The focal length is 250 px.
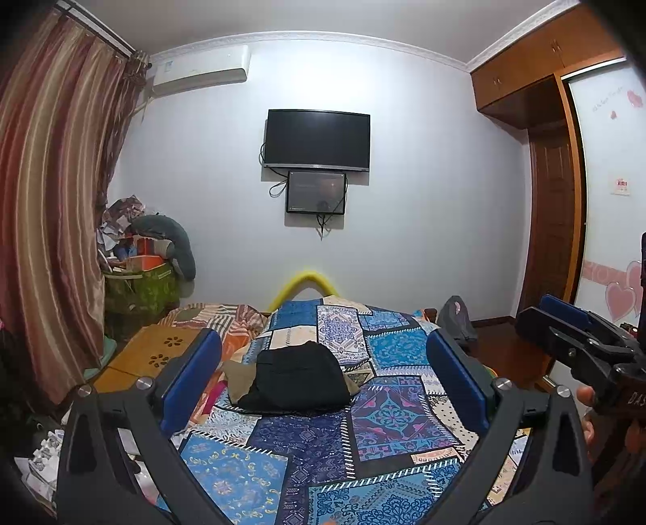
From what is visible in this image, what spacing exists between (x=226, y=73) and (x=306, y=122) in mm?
791

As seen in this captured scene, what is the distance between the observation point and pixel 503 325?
1.998m

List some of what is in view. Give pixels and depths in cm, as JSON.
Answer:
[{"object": "black pants", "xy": [297, 378], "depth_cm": 56.4}, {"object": "patchwork bedspread", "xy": [307, 456], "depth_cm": 36.4}, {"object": "olive garment", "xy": [238, 378], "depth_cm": 57.2}]

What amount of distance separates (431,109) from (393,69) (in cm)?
46.4

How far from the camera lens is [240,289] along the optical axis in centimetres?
178.9

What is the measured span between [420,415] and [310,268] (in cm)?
142.3

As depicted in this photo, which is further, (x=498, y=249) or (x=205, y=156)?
(x=498, y=249)

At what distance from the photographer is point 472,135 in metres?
1.686

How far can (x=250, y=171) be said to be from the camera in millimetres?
1645

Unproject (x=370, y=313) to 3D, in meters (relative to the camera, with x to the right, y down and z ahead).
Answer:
(0.195, 0.224, 1.026)

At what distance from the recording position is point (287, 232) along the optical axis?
1.746 m

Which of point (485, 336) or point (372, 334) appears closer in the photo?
point (372, 334)

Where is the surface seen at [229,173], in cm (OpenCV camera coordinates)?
(-69.0, -63.8, 163.3)

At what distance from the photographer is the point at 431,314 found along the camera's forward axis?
1238 millimetres

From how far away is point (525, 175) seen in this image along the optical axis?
1779 millimetres

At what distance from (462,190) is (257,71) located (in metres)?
1.930

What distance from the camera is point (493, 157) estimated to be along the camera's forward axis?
1731mm

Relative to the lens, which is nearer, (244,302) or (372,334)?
(372,334)
